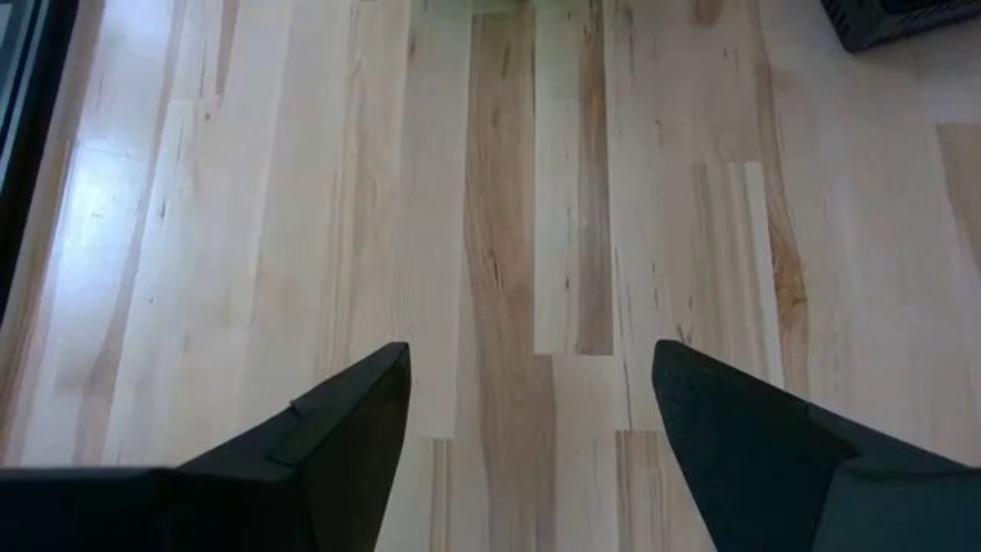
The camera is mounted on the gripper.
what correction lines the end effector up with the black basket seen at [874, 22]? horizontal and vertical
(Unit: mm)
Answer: right 194 millimeters, up 96 millimeters
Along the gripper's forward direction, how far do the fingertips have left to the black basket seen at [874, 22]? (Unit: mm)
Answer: approx. 200 millimeters
